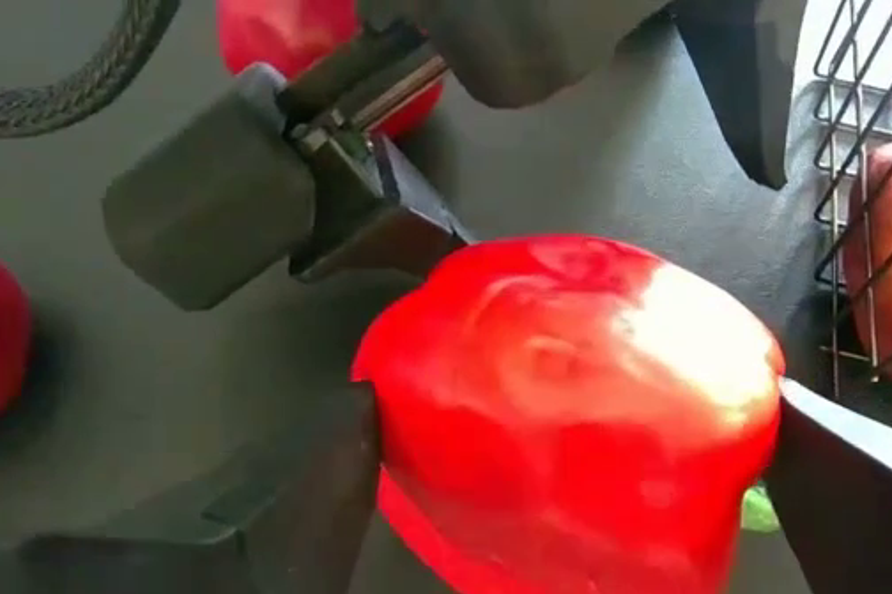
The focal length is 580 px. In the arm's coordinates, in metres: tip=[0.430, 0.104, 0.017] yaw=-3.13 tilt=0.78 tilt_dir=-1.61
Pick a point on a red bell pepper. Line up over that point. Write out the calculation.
Red bell pepper: at (567, 425)
Spot straight below the gripper: (587, 417)
Offset right in the image ≈ -0.007 m
Offset up in the image ≈ -0.008 m
Image right, in the arm's axes = (cos(yaw), sin(yaw)) = (cos(-3.13), sin(-3.13)) = (-1.000, -0.012)
Image up, in the arm's axes = (-sin(yaw), cos(yaw)) = (0.012, -1.000)
Move = offset right × image right + offset up × image up = -0.007 × (-1.000, -0.012) + (-0.008) × (0.012, -1.000) = (0.007, 0.008) m
Target = tip + move = (0.430, 0.104) + (0.007, 0.008) = (0.437, 0.112) m
Length of the move = √(0.007² + 0.008²) = 0.011 m
Already lined up (within 0.02 m)? 0.011 < 0.02, so yes
